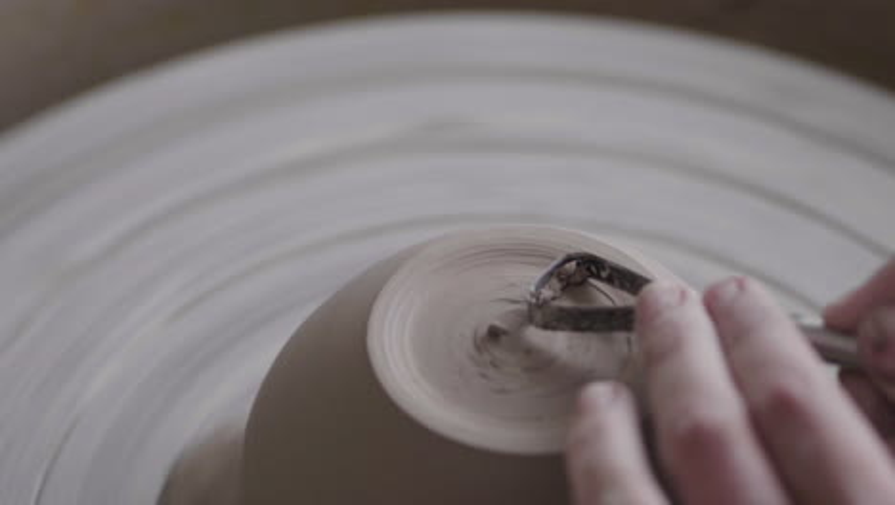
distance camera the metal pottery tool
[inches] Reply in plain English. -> Somewhere near 17.0 in.
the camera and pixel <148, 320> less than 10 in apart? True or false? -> false
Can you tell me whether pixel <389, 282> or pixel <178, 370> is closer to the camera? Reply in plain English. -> Looks like pixel <389, 282>.
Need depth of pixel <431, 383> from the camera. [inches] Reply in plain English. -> The depth is 17.0 in.
